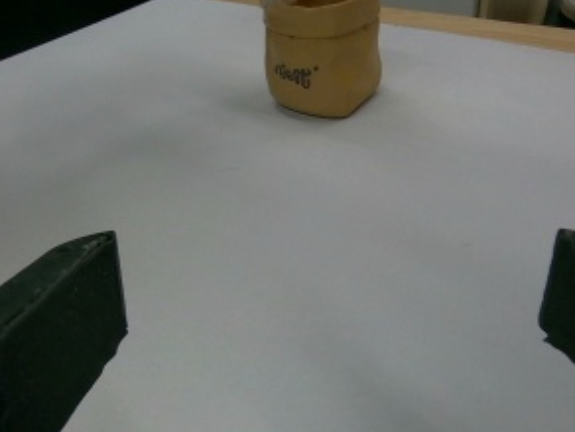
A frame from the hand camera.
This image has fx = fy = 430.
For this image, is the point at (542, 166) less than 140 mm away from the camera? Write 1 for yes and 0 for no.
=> 0
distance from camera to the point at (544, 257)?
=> About 18.6 cm.
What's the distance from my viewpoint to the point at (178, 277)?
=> That's 21.4 cm.
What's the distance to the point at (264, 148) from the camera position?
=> The point at (264, 148) sits about 28.8 cm away.
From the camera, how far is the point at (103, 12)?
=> Around 70.5 cm.
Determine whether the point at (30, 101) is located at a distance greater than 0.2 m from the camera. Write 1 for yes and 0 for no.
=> 1
